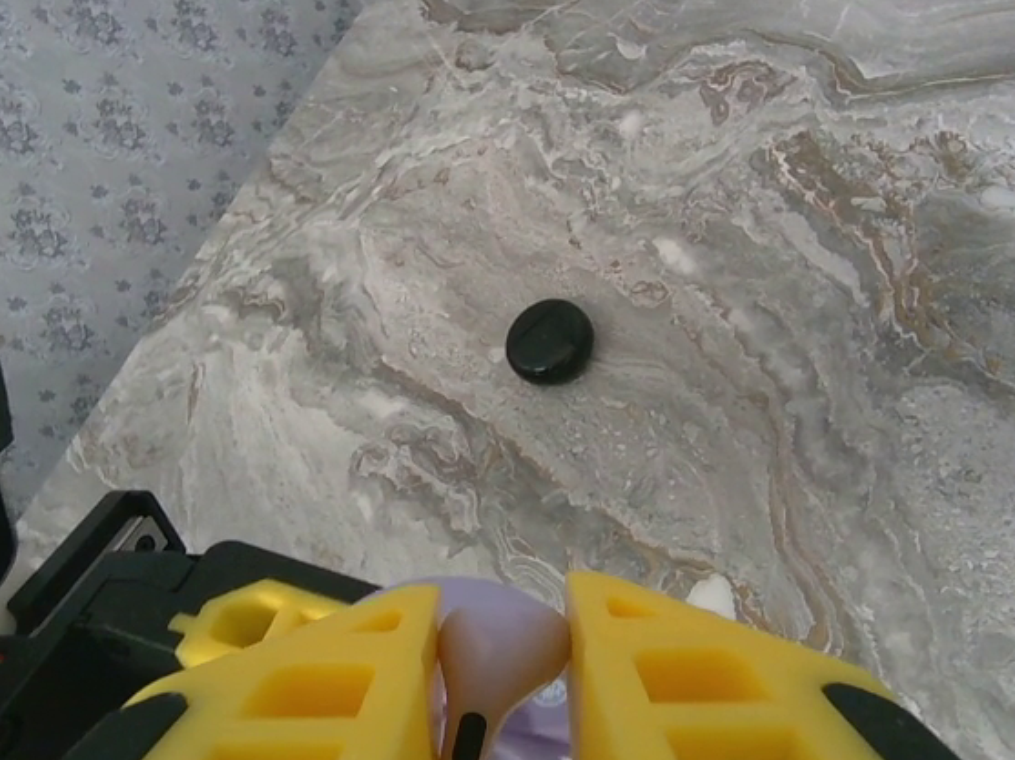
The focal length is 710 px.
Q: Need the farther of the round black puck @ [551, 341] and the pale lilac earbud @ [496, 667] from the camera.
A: That's the round black puck.
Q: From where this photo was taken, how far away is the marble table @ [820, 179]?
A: Estimated at 36.7 centimeters.
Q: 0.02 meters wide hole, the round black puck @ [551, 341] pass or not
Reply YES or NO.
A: NO
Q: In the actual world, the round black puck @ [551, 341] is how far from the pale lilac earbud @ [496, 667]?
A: Approximately 30.0 centimeters.
